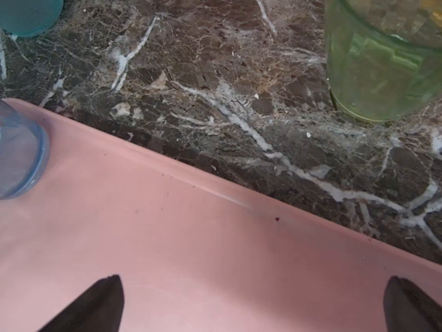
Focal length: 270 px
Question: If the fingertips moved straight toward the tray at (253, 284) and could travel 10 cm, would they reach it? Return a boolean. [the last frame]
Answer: true

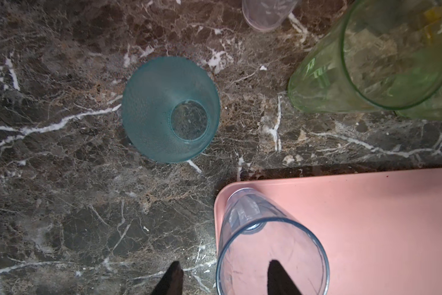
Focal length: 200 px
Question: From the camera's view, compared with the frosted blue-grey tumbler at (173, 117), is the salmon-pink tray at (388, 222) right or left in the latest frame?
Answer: right

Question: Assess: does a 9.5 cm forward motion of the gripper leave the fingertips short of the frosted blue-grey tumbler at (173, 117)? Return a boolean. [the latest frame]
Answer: true

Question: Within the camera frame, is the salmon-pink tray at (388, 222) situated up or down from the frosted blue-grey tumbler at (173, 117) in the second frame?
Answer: down

